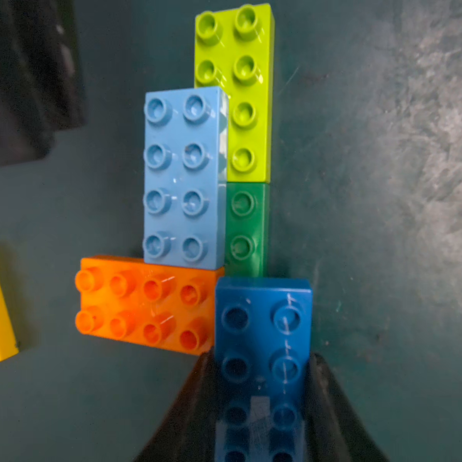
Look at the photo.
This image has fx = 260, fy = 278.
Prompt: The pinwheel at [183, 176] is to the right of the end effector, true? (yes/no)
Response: No.

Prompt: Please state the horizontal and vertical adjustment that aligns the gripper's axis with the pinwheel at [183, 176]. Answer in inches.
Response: 1.1 in left, 2.4 in up.

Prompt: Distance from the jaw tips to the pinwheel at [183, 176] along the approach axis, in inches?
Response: Approx. 1.0 in.

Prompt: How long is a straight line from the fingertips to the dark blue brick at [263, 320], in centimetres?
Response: Approx. 3.0 cm.

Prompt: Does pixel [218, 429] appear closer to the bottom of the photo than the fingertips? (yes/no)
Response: Yes.

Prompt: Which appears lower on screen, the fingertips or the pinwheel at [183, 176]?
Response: The fingertips.

